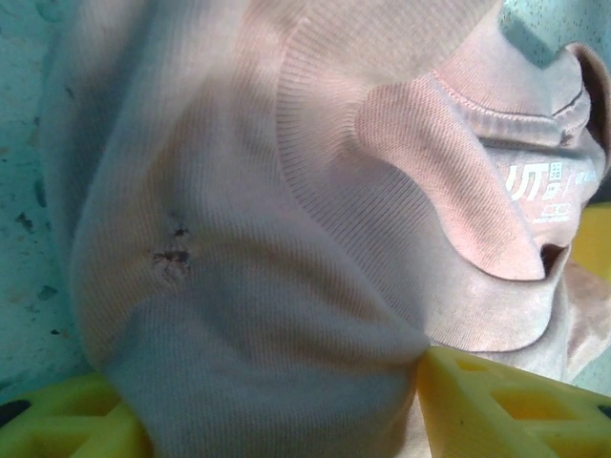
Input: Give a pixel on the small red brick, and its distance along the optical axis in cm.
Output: Small red brick not visible
Input: how far point (177, 322) from point (238, 81)
[cm] Leave out the unit.
Output: 4.9
Input: Work out how far point (439, 172) is from the camera's viewpoint. [cm] Leave out the unit.
Output: 10.7
Input: Camera distance of the ribbed collar at (329, 143) in cm? Leave out the unit.
Output: 9.4
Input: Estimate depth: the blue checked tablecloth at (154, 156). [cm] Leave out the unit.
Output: Not in frame
